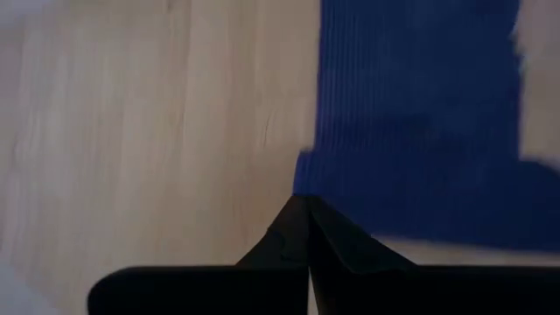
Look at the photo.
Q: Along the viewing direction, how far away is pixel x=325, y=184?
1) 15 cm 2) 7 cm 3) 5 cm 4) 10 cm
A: 1)
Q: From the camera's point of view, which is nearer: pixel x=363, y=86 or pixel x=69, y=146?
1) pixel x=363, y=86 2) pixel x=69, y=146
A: 1)
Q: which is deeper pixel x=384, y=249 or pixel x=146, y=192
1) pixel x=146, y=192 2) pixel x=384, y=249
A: 1)
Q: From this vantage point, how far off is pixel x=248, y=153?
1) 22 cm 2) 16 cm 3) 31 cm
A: 2)
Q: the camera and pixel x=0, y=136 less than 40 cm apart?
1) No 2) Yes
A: 2)
